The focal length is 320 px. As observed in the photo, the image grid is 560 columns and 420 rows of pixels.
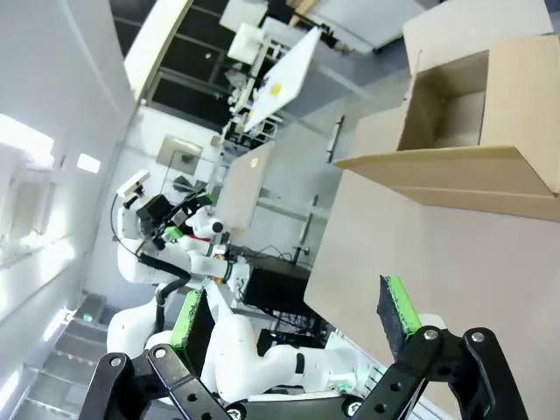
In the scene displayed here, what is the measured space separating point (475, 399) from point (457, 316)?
495 millimetres

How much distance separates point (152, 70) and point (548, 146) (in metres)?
5.665

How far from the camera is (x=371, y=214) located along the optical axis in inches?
32.57

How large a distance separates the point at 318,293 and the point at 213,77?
17.154 feet

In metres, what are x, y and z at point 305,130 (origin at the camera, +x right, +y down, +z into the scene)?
(0.302, -1.046, 3.678)

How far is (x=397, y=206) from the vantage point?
73.7 cm

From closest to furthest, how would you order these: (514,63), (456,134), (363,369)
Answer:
(514,63), (456,134), (363,369)

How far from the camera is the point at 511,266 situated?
1.370ft

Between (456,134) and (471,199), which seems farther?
(456,134)

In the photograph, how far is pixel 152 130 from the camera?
5017 mm

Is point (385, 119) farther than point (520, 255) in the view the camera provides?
Yes

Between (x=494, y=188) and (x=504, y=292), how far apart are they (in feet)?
0.603

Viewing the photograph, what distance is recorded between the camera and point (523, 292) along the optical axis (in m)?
0.382

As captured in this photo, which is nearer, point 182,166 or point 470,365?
point 470,365

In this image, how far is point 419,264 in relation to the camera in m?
0.615

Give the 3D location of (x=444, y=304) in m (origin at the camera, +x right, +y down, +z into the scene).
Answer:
(0.305, 0.159, 0.524)

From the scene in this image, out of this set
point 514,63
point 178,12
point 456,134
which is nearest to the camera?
point 514,63

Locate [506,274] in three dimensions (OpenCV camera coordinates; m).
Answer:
(0.367, 0.090, 0.423)

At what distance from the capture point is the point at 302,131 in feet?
12.423

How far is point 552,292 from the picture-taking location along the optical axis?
33.4 cm

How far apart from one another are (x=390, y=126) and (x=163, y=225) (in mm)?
670

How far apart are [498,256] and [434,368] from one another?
0.476 metres

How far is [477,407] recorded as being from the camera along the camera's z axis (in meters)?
0.076
